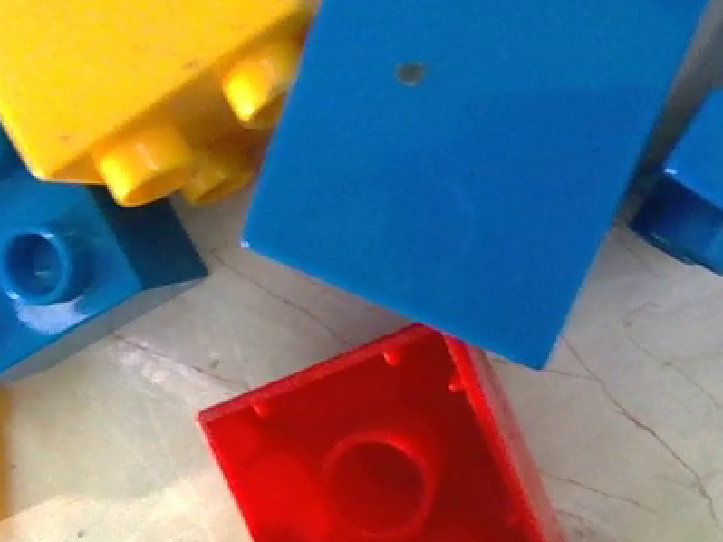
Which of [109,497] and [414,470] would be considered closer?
[414,470]

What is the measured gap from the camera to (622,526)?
0.095 metres

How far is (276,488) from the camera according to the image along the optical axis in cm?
8.5

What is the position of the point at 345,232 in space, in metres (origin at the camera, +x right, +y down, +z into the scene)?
(-0.001, -0.003, 0.067)

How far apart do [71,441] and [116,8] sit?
69 mm

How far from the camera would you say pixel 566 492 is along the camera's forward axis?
9.6 centimetres

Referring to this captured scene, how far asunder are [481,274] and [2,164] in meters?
0.057

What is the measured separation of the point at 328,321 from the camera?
10.1cm

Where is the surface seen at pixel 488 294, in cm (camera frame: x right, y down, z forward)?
(1.2, 0.2, 6.5)

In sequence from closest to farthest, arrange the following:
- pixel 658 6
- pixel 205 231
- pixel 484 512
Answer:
pixel 658 6 < pixel 484 512 < pixel 205 231

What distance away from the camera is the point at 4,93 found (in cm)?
7.4

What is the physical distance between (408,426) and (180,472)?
0.147 feet

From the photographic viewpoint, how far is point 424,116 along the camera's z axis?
0.212 ft

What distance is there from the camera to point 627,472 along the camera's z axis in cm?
9.4

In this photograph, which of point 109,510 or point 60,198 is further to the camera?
point 109,510

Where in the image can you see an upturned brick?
(404,539)

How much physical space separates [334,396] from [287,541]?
1.9cm

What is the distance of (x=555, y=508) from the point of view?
0.317ft
